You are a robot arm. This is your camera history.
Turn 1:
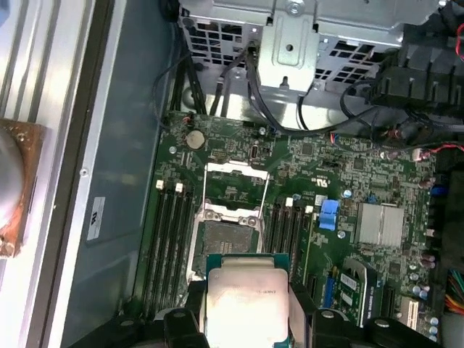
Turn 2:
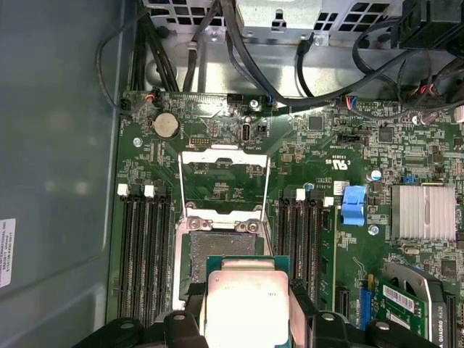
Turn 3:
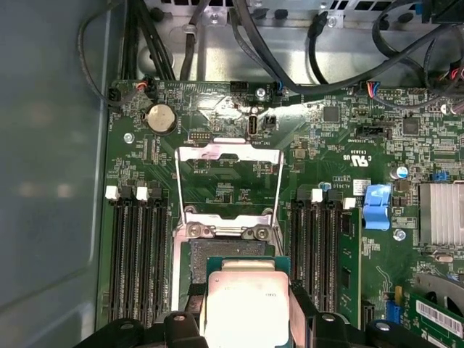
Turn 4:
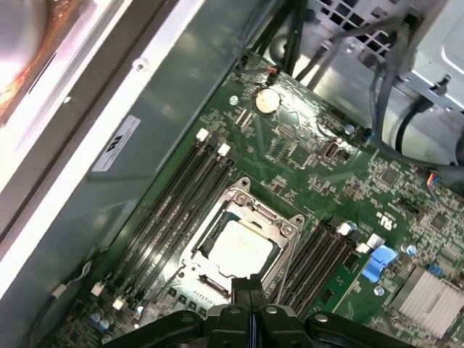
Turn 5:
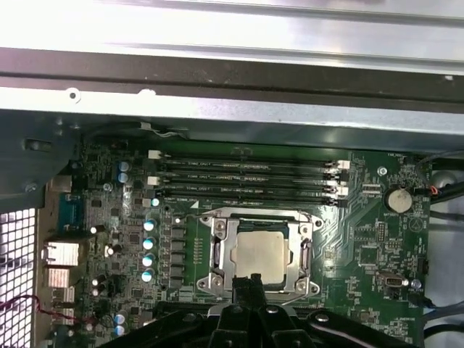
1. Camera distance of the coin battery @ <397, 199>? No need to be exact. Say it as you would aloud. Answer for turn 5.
Twenty-four centimetres.
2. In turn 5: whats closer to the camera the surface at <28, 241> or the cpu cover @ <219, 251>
The surface at <28, 241>.
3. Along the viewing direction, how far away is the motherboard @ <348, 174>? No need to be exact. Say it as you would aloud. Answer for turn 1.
Thirty-one centimetres.
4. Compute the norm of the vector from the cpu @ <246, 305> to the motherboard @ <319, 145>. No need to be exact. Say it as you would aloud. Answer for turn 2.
Fourteen centimetres.
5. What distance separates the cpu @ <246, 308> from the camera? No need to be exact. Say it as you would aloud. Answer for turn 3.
Fourteen centimetres.
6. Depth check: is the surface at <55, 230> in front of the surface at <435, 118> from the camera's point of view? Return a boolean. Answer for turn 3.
True
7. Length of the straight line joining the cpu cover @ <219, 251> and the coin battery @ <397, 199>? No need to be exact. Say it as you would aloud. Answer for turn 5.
Fifteen centimetres.
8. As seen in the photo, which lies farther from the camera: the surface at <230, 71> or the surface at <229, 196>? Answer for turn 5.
The surface at <229, 196>.
